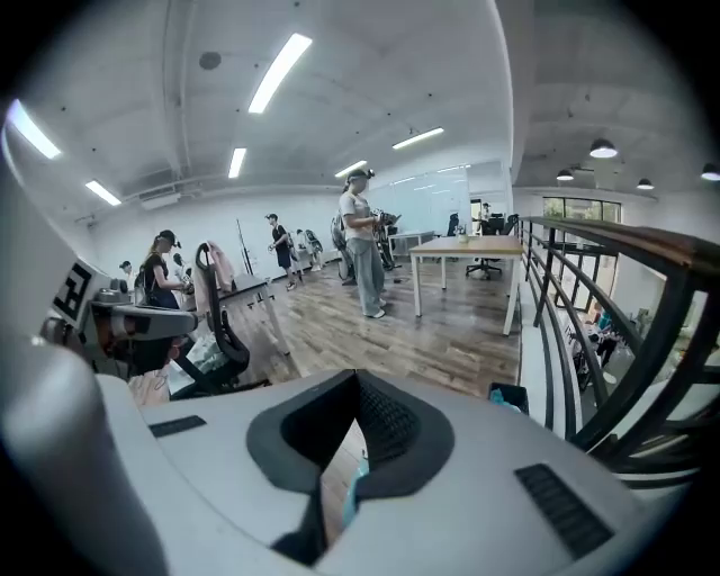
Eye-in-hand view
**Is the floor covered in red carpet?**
No, it looks like wood.

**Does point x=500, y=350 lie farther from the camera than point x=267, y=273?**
no

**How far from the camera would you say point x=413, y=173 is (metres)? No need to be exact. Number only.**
4.3

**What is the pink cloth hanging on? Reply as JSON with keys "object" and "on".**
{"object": "pink cloth", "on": "black chair"}

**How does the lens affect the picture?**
It is a wide fisheye view that bends straight lines and leaves the corners dark.

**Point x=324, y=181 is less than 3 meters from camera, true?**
no

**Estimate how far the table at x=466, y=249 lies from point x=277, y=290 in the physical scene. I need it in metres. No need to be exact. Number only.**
4.0

